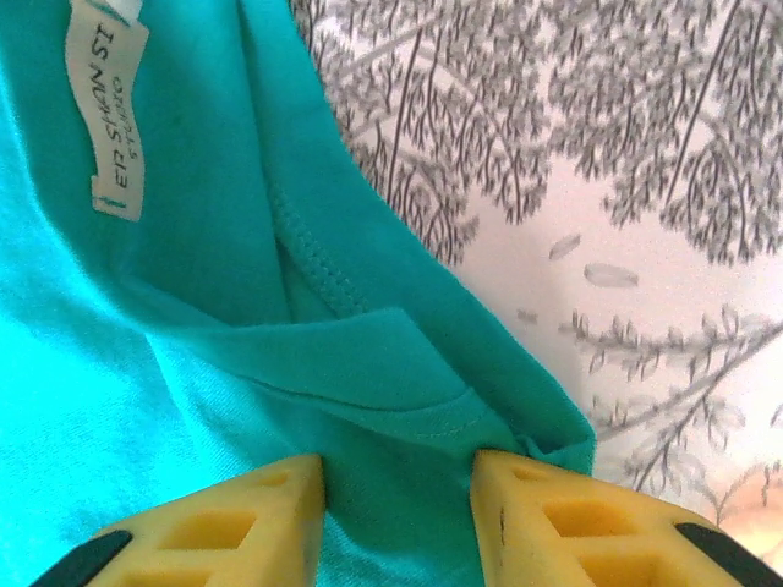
Input: Were the white label near (109, 109) dragged directly toward the gripper, would it drift right or left in this view?
Output: right
Input: Suppose a camera move to centre the white label near (109, 109) is too large. Which side of centre will the white label near (109, 109) end up on, right or left?
Output: right
